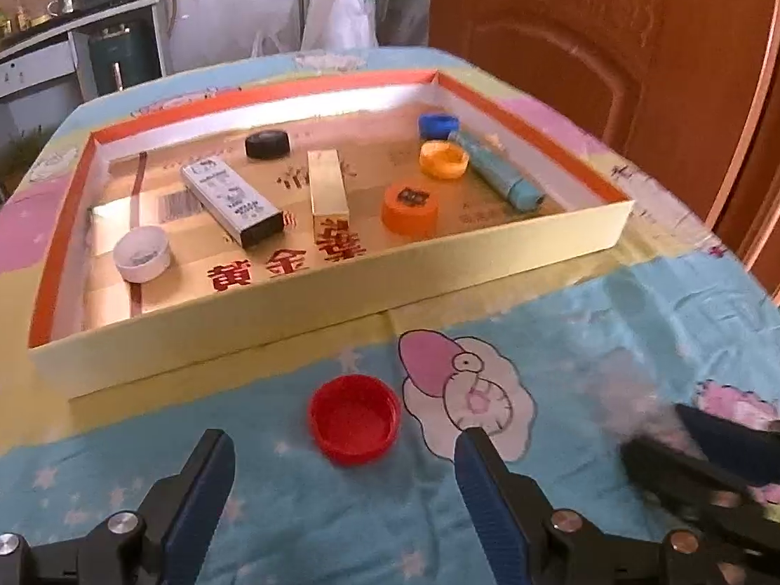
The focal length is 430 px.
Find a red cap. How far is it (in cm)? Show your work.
Position in the image: (353, 418)
Edge pixels: (308, 427), (400, 412)
Size in pixels = √((400 - 308)² + (427 - 412)²) = 93 px
Real size ≈ 3.1 cm
Distance from the camera = focal length × real size / size in pixels = 430 × 3.1 / 93 = 14.3 cm
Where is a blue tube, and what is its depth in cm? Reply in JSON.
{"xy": [499, 171], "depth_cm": 23.9}
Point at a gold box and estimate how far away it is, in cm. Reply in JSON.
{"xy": [326, 185], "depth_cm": 21.2}
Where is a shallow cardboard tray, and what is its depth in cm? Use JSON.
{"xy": [337, 283], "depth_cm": 15.9}
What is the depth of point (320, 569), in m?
0.114
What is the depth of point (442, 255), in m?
0.169
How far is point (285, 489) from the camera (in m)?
0.131
